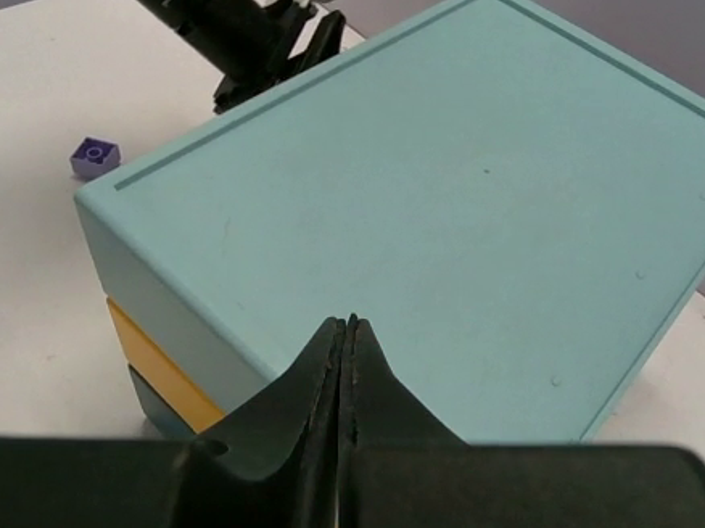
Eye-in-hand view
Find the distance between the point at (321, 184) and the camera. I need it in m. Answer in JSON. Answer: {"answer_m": 0.304}
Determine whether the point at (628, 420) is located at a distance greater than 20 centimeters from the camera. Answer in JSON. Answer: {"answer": true}
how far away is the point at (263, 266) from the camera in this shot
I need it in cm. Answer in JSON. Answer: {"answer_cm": 27.0}
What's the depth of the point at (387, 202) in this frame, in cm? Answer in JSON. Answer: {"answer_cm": 30.3}
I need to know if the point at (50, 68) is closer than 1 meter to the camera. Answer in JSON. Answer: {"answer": true}
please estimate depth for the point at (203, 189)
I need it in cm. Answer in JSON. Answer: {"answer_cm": 29.3}
